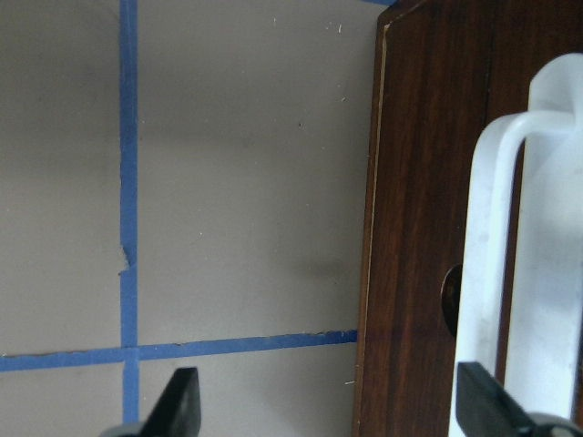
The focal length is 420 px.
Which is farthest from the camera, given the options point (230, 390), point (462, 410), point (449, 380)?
point (230, 390)

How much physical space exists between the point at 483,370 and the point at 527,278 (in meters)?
0.044

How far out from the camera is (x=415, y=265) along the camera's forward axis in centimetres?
24.6

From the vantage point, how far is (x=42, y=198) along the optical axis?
24.7cm

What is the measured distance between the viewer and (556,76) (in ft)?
0.493

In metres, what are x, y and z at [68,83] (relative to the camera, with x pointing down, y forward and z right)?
(-0.077, 0.245, -0.133)

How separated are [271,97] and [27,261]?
0.593ft

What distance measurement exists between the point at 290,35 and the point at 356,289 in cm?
18.5

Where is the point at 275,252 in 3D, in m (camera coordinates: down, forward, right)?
(0.026, 0.293, -0.015)

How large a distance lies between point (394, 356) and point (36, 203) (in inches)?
9.28

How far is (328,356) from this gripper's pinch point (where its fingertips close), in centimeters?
16.1

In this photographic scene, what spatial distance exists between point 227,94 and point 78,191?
10.9 centimetres

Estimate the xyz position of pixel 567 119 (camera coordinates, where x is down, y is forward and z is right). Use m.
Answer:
(-0.033, 0.144, 0.093)

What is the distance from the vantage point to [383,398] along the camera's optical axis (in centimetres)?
27.8

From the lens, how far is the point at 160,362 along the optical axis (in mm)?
278

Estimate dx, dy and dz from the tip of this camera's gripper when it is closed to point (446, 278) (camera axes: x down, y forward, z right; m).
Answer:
(-0.028, 0.060, 0.067)

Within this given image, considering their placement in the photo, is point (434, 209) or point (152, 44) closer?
point (434, 209)

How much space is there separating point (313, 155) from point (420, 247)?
99 millimetres

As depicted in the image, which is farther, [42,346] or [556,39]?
[42,346]

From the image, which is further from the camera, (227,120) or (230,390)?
(230,390)

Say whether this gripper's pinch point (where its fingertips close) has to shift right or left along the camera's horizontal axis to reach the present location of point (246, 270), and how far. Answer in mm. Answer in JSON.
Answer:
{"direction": "left", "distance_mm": 45}

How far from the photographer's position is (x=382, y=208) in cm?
28.4

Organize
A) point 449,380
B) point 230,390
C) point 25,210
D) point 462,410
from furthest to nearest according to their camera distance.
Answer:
1. point 230,390
2. point 25,210
3. point 449,380
4. point 462,410

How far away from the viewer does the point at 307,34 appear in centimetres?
28.3

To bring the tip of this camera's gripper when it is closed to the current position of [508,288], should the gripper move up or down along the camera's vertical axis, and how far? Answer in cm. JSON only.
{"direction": "up", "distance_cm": 2.9}

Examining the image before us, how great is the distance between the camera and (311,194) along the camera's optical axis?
0.296m

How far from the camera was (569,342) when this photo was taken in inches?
5.64
